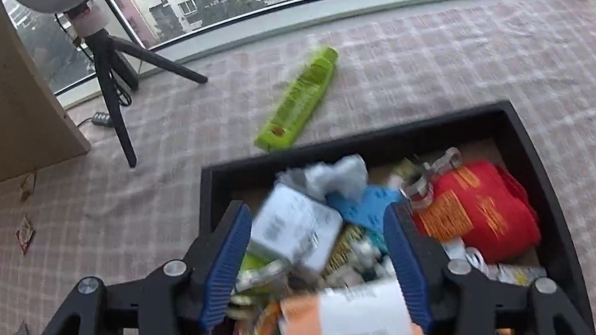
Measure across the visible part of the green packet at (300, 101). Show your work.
Real span ≈ 4.5 cm
Opposite edges: (284, 91), (315, 110)
Span in the image = √((315 − 284)² + (110 − 91)²) = 36 px
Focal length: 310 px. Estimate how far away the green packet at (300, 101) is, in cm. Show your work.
Distance = focal length × real span ÷ span in the image = 310 × 4.5 ÷ 36 = 38.8 cm
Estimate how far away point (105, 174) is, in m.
0.38
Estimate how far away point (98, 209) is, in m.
0.35
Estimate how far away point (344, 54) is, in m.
0.42
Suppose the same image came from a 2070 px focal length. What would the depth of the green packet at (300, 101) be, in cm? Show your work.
Distance = focal length × real span ÷ span in the image = 2070 × 4.5 ÷ 36 = 258.8 cm
